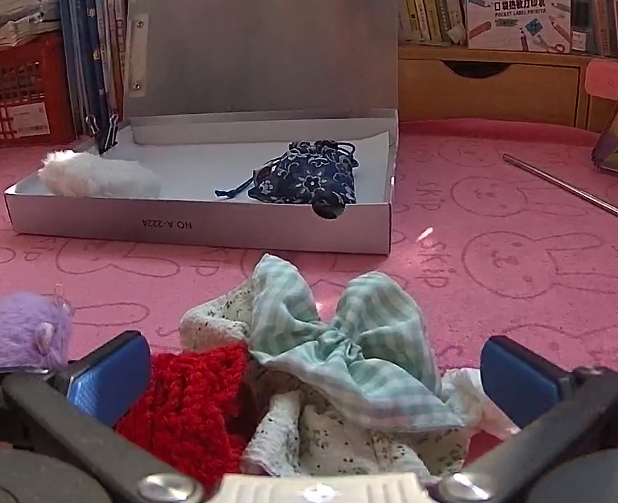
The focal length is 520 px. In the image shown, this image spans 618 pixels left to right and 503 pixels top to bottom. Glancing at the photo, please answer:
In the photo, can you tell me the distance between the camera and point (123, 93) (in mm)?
601

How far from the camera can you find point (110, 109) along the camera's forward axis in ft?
1.98

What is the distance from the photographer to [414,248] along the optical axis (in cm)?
33.2

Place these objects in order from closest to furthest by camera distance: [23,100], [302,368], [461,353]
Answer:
[302,368] → [461,353] → [23,100]

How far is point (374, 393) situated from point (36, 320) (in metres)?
0.14

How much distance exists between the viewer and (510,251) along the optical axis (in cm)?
32.0

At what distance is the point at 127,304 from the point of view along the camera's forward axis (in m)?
0.29

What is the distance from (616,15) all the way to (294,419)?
551 millimetres

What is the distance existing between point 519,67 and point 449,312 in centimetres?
35.4

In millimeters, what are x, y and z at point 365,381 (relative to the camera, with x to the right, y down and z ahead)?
(18, 42, 164)

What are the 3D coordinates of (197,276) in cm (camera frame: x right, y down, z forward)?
(-6.8, 1.6, 31.4)

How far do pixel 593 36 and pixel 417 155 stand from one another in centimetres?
25.1

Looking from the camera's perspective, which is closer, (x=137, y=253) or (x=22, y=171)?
(x=137, y=253)

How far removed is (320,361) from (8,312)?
13.5 cm

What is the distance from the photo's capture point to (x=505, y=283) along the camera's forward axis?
0.29m

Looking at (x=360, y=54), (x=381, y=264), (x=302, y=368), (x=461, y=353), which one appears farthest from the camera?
(x=360, y=54)

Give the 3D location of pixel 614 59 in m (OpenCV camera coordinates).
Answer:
(0.336, -0.205, 0.474)

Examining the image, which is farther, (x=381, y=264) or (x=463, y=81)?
(x=463, y=81)

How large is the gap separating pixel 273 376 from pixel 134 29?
517mm

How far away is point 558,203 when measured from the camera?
1.227ft

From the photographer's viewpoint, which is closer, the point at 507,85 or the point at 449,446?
the point at 449,446

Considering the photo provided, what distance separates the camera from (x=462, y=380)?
192mm

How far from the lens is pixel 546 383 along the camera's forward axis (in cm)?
9.4
